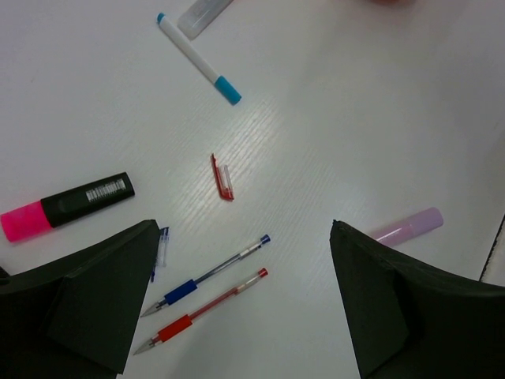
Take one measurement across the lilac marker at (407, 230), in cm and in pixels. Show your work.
Actual size: about 2.4 cm
Edge pixels: (403, 219), (411, 238)
Apparent size = sqrt((411 - 403)^2 + (238 - 219)^2) = 21 px
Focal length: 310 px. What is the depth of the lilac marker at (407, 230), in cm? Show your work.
Depth = focal length * actual size / apparent size = 310 * 2.4 / 21 = 35.4 cm
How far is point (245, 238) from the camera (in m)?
0.310
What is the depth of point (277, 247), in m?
0.316
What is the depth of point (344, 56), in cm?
38.2
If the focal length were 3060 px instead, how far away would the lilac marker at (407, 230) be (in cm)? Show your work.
Depth = focal length * actual size / apparent size = 3060 * 2.4 / 21 = 349.7 cm
